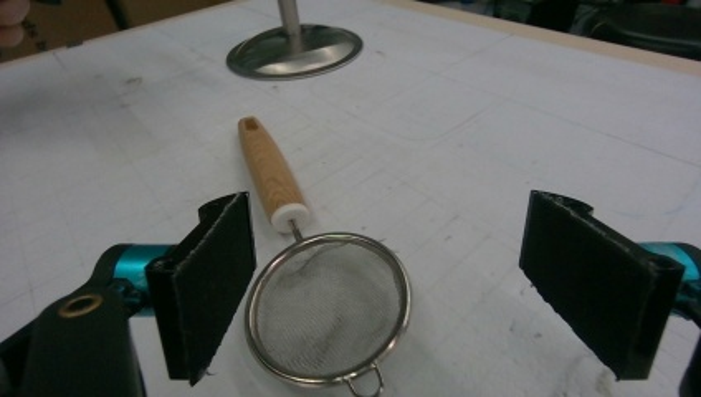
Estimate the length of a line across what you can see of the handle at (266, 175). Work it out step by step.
Actual size: about 2.1 cm
Edges: (253, 181), (287, 166)
Size in the image = sqrt((287 - 253)^2 + (181 - 166)^2) = 37 px
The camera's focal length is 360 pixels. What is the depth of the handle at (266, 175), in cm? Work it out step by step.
Depth = focal length * actual size / size in the image = 360 * 2.1 / 37 = 20.4 cm
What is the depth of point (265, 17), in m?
0.500
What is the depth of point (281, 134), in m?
0.273
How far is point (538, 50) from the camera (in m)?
0.354
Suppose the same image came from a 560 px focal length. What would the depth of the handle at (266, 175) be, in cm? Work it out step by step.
Depth = focal length * actual size / size in the image = 560 * 2.1 / 37 = 31.8 cm
